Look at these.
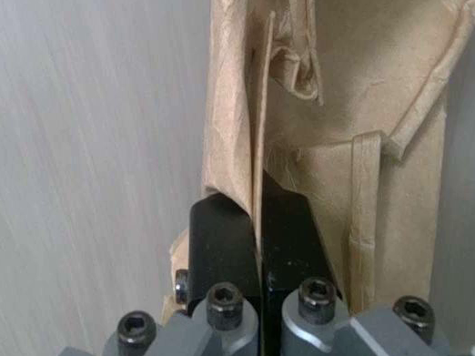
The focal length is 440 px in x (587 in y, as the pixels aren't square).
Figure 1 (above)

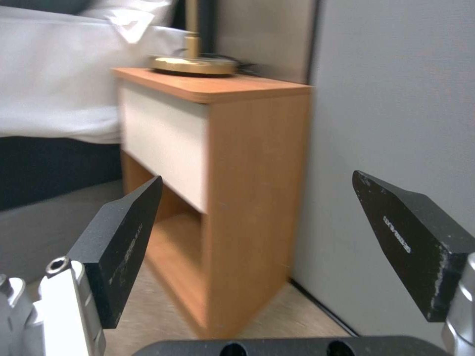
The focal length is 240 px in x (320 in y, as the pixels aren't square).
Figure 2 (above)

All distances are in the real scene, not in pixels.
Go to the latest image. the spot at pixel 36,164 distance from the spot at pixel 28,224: 11.1cm
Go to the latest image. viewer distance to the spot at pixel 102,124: 59.8cm
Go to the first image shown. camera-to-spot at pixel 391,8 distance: 15.6cm
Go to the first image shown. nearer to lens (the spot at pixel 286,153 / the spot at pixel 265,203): the spot at pixel 265,203
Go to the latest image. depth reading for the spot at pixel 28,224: 56.2cm
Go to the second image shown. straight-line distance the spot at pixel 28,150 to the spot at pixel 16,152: 2.0cm
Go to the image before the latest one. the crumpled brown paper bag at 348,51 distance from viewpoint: 15.8cm
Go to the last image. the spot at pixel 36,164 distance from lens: 54.4cm
